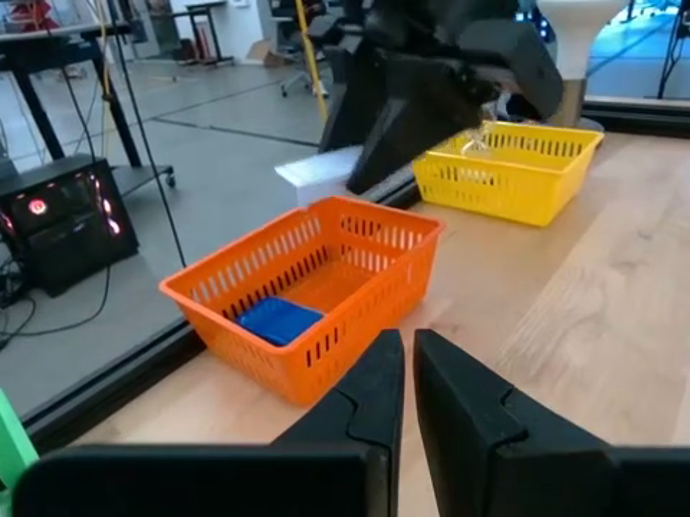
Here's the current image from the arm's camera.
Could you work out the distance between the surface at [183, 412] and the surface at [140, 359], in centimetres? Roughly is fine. 5
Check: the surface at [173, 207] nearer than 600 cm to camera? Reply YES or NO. YES
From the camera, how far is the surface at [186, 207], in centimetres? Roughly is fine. 260
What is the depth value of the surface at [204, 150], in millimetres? 3461
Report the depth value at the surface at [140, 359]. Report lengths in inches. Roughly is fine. 11
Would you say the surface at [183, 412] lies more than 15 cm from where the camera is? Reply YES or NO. YES
